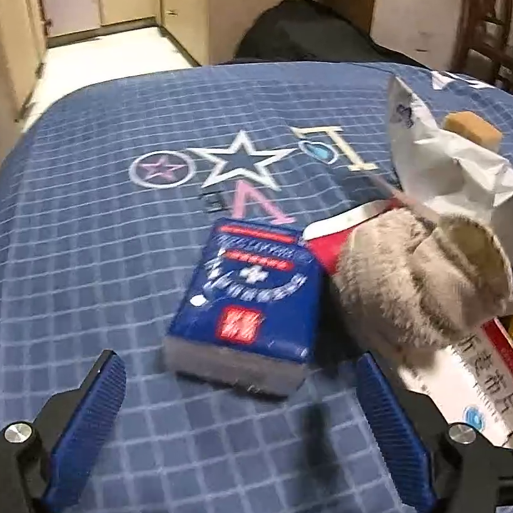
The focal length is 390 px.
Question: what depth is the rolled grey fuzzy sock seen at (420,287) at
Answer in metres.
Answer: Around 0.138 m

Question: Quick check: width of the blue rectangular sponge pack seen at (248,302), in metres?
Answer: Around 0.055 m

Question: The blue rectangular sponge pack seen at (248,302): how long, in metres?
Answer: Around 0.079 m

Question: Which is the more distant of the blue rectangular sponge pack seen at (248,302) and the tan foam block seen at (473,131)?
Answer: The tan foam block

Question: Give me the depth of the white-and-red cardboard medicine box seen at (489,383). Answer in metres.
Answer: Around 0.146 m

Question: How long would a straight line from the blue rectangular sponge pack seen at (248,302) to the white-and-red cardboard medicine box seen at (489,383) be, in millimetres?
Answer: Around 121 mm

